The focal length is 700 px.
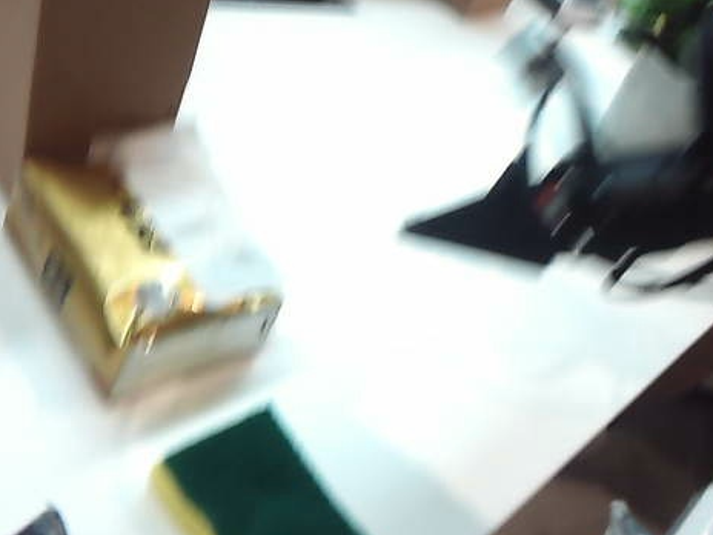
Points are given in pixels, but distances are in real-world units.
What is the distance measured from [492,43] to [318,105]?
438 mm

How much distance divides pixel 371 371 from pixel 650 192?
0.749 ft

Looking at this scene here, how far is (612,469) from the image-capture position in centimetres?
158.4

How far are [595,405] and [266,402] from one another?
282 mm

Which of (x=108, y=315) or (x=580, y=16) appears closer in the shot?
(x=108, y=315)

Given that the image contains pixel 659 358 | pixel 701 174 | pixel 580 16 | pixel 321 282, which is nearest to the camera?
pixel 701 174

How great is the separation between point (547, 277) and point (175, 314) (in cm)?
39.8

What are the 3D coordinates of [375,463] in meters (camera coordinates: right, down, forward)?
(0.012, 0.121, 0.433)

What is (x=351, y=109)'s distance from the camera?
71.2 cm

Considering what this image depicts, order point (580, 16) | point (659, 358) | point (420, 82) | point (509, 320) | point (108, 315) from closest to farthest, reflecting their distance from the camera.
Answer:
point (108, 315), point (509, 320), point (659, 358), point (420, 82), point (580, 16)

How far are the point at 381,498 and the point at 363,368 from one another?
0.307 feet

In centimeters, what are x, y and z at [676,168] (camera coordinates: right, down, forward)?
(15.7, -4.8, 33.2)

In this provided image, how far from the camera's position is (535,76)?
0.369m

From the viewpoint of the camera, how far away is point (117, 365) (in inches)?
14.35

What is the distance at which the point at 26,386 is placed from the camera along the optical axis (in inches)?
14.82

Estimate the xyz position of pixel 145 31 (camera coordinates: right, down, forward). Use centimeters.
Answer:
(-11.3, -12.7, 38.5)

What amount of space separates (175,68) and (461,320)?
0.941 ft

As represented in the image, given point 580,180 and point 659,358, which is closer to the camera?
point 580,180

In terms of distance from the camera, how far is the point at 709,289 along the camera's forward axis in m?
0.785

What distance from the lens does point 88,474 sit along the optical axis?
358 millimetres

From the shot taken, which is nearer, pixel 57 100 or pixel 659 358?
pixel 57 100

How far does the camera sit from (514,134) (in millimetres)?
841

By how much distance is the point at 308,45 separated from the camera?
76.3 cm
